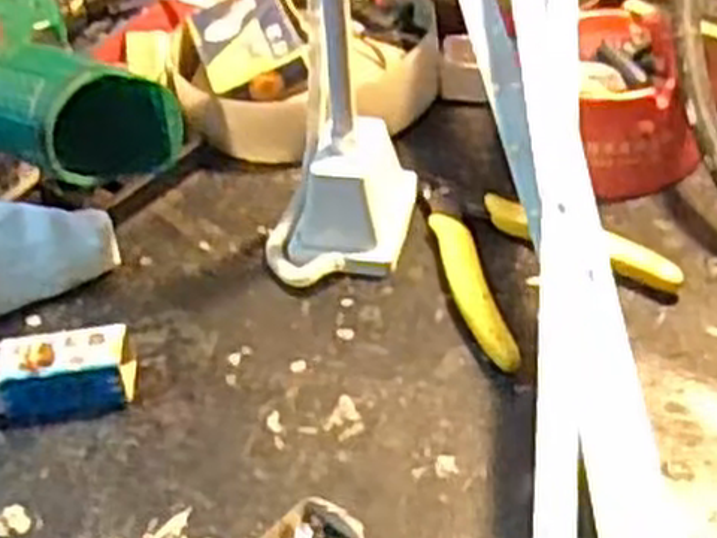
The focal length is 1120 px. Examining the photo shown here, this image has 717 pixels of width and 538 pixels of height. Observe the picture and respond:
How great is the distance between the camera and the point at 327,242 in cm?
46.1

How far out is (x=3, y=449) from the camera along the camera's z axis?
409 millimetres

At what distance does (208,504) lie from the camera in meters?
0.377

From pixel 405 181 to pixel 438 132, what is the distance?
76 millimetres

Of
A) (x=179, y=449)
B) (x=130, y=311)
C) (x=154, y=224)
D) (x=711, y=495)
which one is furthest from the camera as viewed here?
(x=154, y=224)

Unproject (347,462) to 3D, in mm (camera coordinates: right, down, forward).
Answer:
(-4, 66, 386)

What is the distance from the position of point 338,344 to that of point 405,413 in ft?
0.149

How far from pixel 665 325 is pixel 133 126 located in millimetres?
217

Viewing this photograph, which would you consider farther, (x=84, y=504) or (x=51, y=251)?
(x=51, y=251)

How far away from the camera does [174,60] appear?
1.826 feet

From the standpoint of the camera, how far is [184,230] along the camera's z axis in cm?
49.6

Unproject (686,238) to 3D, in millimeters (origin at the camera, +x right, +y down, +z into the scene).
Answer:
(136, -13, 462)

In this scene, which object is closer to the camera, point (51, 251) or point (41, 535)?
point (41, 535)

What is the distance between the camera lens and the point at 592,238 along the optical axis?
379 mm

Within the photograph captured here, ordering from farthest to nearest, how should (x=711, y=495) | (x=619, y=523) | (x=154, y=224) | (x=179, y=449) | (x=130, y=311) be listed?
(x=154, y=224)
(x=130, y=311)
(x=179, y=449)
(x=711, y=495)
(x=619, y=523)

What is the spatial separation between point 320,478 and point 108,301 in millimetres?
136

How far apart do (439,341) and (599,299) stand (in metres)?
0.080

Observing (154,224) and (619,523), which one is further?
(154,224)

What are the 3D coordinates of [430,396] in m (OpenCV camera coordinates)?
(0.026, 0.046, 0.405)

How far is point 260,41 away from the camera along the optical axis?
1.748ft

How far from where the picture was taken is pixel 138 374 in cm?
42.7

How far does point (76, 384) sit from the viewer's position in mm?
411

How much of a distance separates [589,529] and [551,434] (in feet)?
0.091
